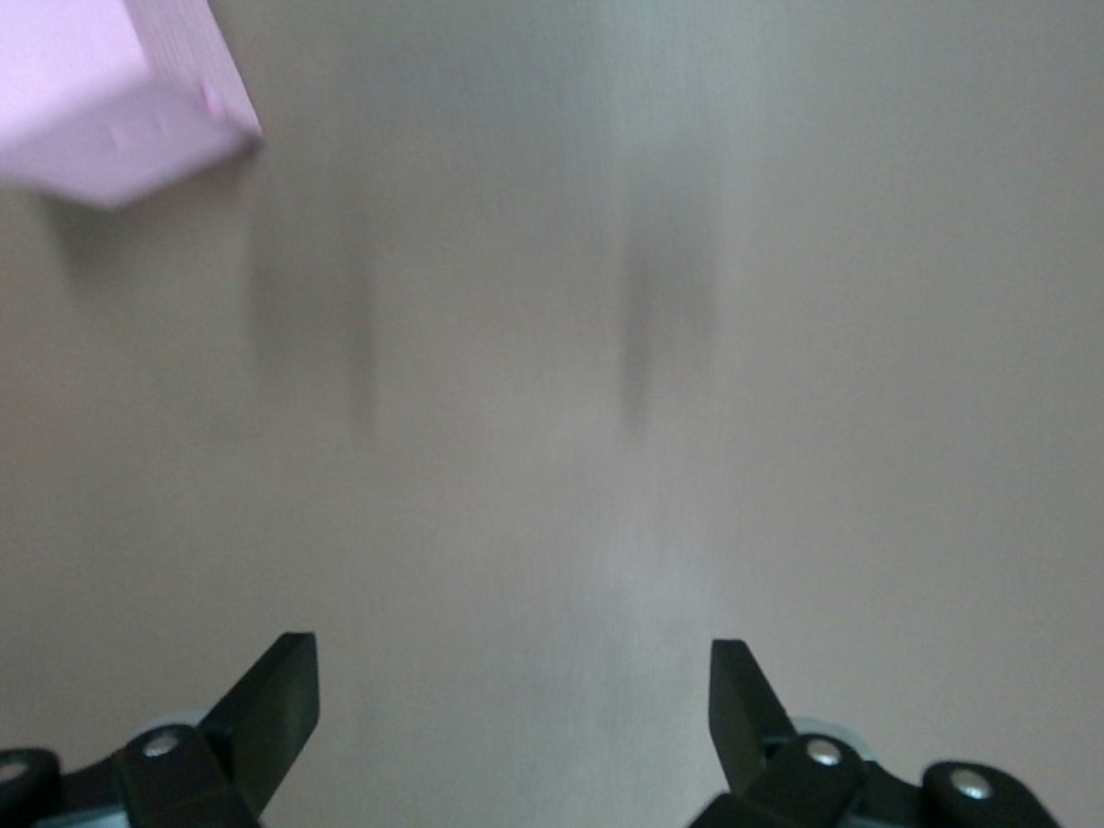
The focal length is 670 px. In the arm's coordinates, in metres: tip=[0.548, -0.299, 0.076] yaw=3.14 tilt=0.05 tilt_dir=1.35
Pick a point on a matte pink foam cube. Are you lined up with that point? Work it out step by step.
Matte pink foam cube: pixel (125, 99)
Spot straight below the gripper: (532, 558)
Error right in the picture ≈ -0.099 m
Error up in the picture ≈ 0.146 m
Picture right, in the arm's axes = (cos(yaw), sin(yaw)) = (cos(3.14), sin(3.14)) = (-1.000, 0.002)
Picture up, in the arm's axes = (-sin(yaw), cos(yaw)) = (-0.002, -1.000)
Move = error right × picture right + error up × picture up = -0.099 × (-1.000, 0.002) + 0.146 × (-0.002, -1.000) = (0.099, -0.146) m
New position = tip + move = (0.548, -0.299) + (0.099, -0.146) = (0.647, -0.445) m
Length of the move = √(0.099² + (-0.146)²) = 0.176 m
Lined up (within 0.02 m)? 0.176 ≥ 0.02, so no
